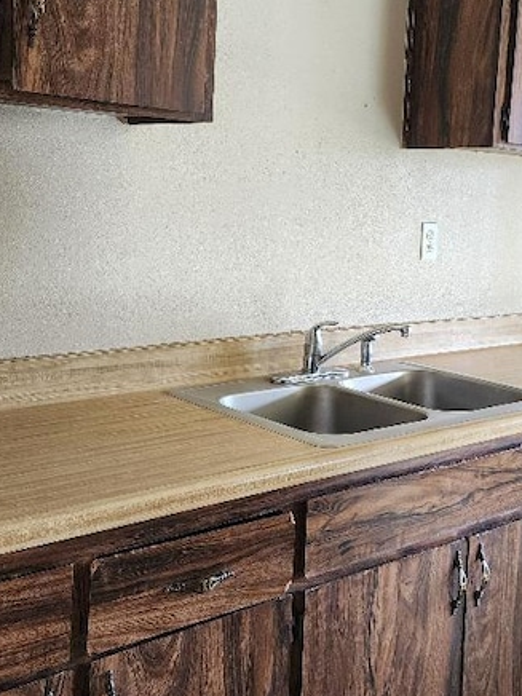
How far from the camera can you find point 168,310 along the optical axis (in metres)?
2.06

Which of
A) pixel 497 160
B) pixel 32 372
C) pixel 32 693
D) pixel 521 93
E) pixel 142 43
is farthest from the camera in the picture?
pixel 497 160

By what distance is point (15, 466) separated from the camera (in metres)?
1.43

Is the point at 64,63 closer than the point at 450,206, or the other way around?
the point at 64,63

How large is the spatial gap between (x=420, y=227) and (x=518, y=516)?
2.99 feet

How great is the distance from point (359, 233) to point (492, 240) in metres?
0.57

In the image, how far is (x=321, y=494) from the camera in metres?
1.58

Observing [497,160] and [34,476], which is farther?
[497,160]

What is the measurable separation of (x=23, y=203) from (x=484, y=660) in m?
1.36

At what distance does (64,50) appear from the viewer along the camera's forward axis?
144 cm

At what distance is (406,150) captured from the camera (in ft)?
8.08

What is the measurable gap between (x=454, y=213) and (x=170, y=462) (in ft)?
4.81

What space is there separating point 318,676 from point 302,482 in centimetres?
37

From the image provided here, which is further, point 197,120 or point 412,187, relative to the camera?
point 412,187

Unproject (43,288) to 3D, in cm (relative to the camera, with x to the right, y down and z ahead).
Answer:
(-45, -13, 185)

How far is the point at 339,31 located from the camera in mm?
2256

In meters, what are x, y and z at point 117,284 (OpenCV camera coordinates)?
(-0.32, -0.14, 1.97)

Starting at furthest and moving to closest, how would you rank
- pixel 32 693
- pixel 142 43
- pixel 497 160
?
pixel 497 160 > pixel 142 43 > pixel 32 693

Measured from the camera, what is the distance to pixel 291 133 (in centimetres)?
221

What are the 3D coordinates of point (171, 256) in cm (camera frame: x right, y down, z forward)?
(-20, -21, 205)

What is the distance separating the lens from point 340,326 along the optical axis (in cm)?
237

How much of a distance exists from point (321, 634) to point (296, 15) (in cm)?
143

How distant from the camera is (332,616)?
1.64 metres
